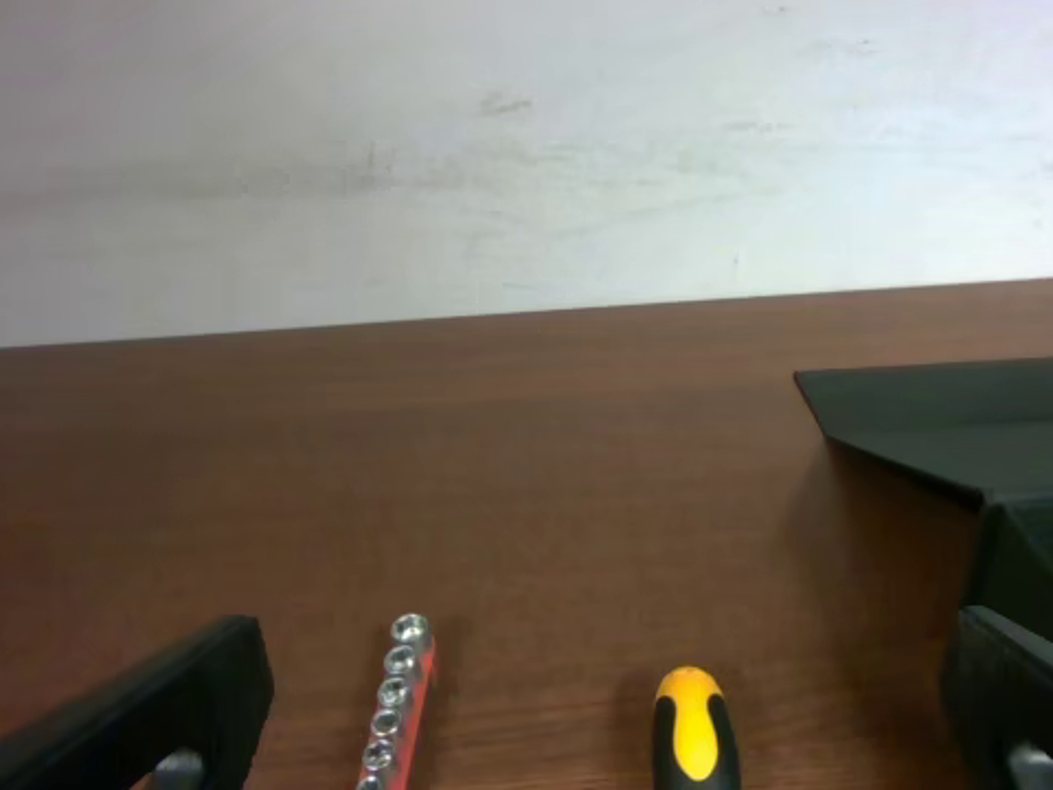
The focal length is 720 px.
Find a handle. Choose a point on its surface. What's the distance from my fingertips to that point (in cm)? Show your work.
Where the fingertips would meet: at (602, 649), depth: about 9.5 cm
Handle: at (692, 734), depth: about 23.4 cm
Forward = object depth - fingertip depth = 23.4 - 9.5 = 13.9 cm
Right of the fingertips: about 2.8 cm
Down from the fingertips: about 7.7 cm
Total distance = sqrt(forward^2 + right^2 + down^2) = sqrt(13.9^2 + 2.8^2 + 7.7^2) = 16.1 cm
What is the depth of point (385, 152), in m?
0.54
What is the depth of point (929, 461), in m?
0.36
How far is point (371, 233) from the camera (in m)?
0.56
